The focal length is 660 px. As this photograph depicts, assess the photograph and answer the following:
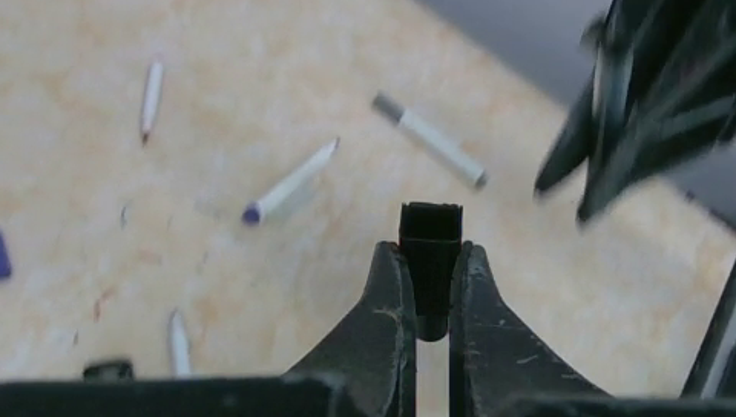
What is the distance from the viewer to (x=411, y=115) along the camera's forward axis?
1.920 feet

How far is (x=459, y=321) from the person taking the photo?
0.10 m

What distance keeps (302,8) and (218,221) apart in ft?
0.93

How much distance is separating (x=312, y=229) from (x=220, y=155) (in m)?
0.09

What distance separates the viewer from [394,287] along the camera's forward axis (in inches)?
4.54

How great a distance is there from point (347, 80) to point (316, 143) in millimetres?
94

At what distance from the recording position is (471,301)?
0.349ft

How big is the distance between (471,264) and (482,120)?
20.01 inches

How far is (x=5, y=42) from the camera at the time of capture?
1.660ft

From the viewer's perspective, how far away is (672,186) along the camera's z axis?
0.69 m

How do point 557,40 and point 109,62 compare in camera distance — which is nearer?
point 109,62

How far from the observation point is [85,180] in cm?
44.9

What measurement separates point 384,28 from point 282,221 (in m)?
0.29

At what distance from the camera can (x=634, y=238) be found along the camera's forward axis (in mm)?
576

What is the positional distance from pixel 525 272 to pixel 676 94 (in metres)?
0.32

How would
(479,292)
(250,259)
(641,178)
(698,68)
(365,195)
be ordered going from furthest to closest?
(365,195), (250,259), (641,178), (698,68), (479,292)

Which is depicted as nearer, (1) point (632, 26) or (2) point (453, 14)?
(1) point (632, 26)

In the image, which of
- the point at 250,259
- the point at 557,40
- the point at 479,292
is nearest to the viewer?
the point at 479,292

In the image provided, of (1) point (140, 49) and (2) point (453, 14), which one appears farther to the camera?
(2) point (453, 14)

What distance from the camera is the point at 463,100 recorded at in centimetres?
63.2

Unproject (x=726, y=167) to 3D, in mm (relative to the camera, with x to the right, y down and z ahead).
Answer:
(388, -43, 678)

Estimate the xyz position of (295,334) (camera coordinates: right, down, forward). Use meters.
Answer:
(-0.044, 0.078, 0.420)

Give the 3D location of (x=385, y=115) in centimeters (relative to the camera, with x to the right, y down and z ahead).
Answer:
(1.7, -8.2, 58.2)
